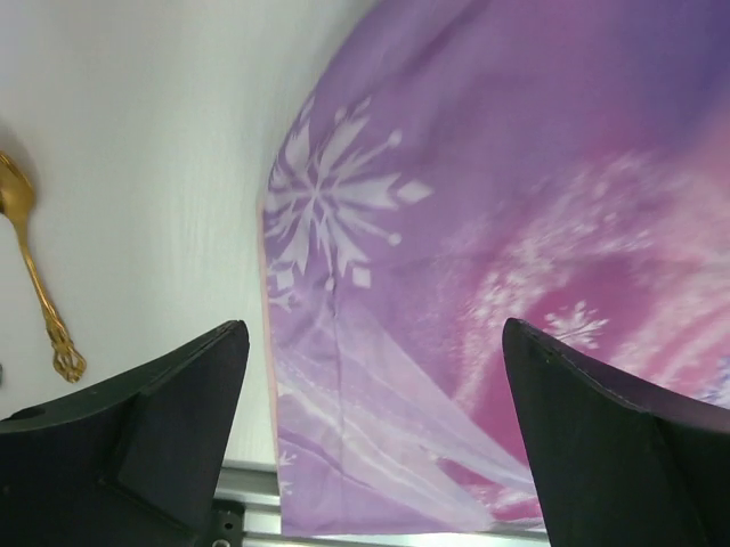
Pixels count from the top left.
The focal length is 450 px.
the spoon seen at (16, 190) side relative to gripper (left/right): Left.
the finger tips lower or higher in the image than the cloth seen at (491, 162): Lower.
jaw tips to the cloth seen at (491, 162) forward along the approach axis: 13.0 cm.
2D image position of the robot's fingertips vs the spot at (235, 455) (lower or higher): Higher.
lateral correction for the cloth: Right by 6.6 cm.
